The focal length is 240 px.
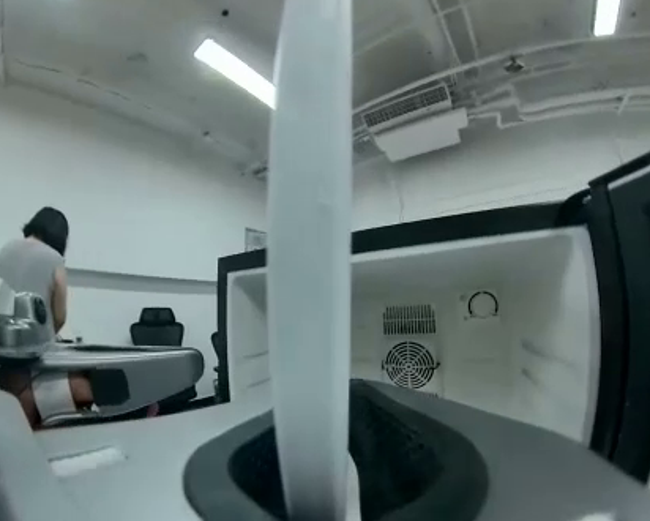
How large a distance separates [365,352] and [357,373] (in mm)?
42

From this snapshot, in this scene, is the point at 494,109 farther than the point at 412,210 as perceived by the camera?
No

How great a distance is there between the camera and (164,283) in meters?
2.338

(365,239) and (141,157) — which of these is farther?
(141,157)

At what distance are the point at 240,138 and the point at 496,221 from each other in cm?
349.0

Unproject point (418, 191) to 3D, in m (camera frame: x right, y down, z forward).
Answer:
(1.153, -0.863, 2.766)

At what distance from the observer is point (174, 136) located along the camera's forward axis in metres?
2.501

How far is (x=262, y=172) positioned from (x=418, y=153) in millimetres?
2201

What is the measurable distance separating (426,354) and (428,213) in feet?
8.755

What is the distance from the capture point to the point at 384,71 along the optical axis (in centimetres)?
216.3

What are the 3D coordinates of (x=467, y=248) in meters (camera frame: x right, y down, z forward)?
(0.117, -0.011, 0.177)

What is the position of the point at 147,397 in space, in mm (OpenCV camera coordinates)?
(-110, 81, 116)

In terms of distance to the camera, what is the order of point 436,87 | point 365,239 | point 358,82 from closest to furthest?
point 365,239
point 436,87
point 358,82

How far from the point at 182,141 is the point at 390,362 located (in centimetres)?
332.8

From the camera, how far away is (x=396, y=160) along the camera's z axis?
2819 millimetres

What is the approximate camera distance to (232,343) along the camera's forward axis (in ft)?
0.955

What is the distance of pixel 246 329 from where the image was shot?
1.033 feet

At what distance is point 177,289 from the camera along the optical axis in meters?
2.444

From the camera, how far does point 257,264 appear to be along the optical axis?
0.920 feet

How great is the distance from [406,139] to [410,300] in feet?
8.550

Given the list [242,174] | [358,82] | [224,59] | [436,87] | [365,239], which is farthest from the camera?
[242,174]

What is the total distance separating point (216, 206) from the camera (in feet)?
9.627
